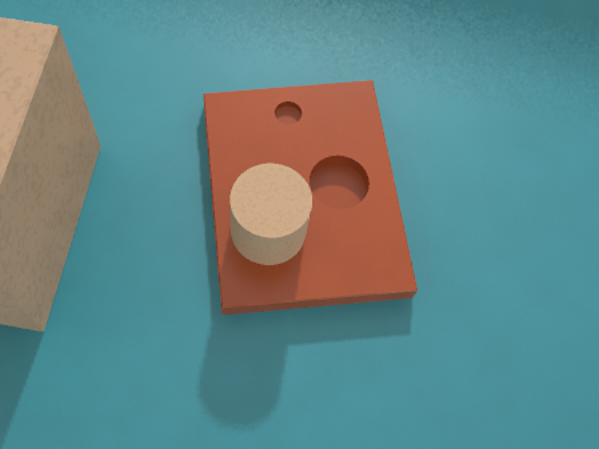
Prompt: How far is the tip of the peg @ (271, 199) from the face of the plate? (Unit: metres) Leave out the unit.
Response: 0.025

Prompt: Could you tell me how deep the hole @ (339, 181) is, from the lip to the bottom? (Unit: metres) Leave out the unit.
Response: 0.006

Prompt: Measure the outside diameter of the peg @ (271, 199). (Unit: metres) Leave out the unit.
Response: 0.027

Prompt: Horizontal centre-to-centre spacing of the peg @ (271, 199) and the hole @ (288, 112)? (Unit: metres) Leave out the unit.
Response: 0.050

